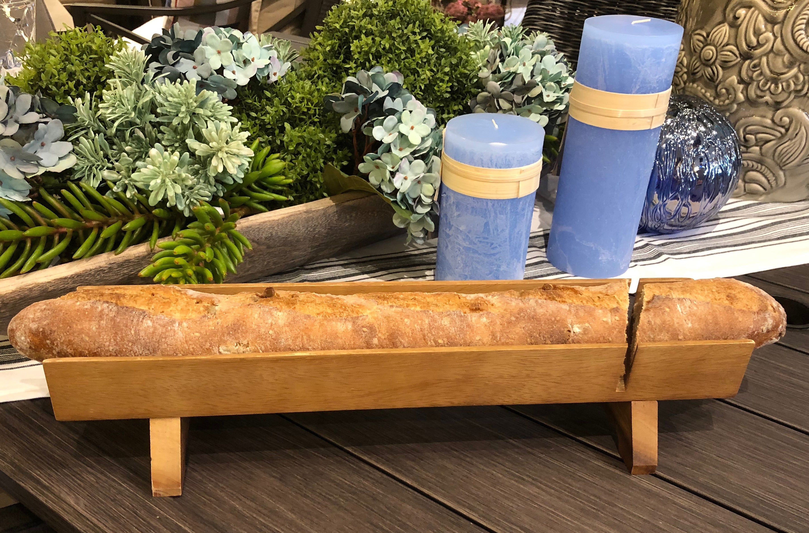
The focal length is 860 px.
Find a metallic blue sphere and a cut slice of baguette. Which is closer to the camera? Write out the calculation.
Metallic blue sphere: pixel (691, 167), depth ≈ 83.1 cm
Cut slice of baguette: pixel (706, 312), depth ≈ 59.2 cm
Compare the depths: 59.2 < 83.1
Answer: cut slice of baguette
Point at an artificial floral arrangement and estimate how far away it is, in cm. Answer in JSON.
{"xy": [393, 146], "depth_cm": 72.0}
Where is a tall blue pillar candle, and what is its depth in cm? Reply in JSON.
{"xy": [611, 151], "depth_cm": 75.3}
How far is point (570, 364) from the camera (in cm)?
58.0
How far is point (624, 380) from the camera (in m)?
0.598
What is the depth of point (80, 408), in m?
0.561
